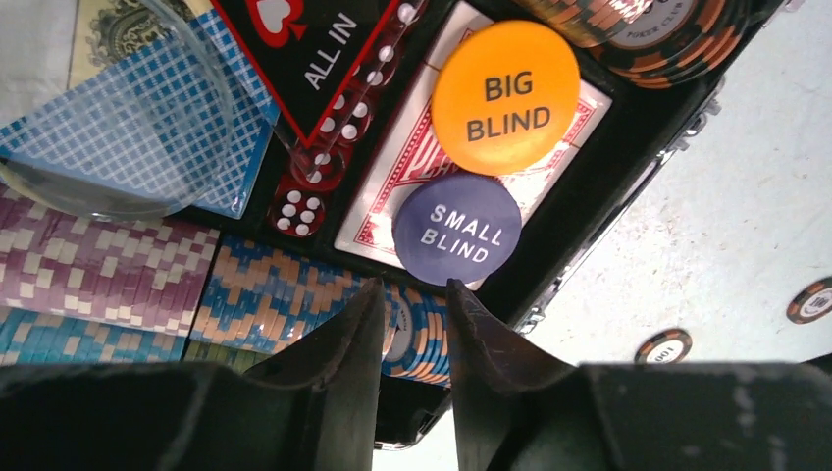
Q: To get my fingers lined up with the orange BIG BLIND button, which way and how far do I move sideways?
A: 2.9 cm to the right.
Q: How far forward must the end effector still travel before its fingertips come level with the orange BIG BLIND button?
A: 3.5 cm.
